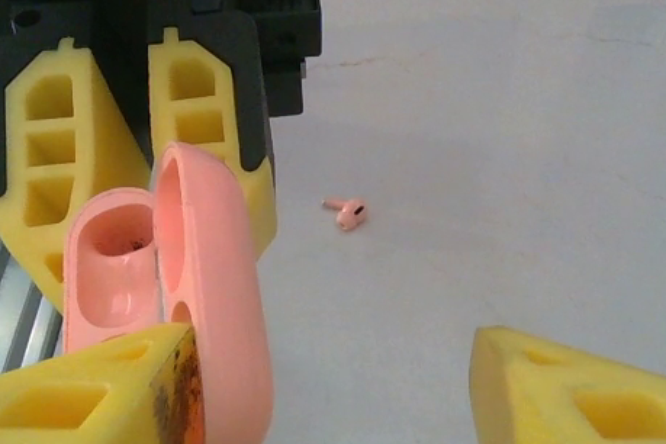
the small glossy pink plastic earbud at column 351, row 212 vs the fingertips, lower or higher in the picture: higher
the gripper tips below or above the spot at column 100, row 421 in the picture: above
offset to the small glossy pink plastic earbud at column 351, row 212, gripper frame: 1.2 centimetres right, 13.1 centimetres down, 24.3 centimetres forward
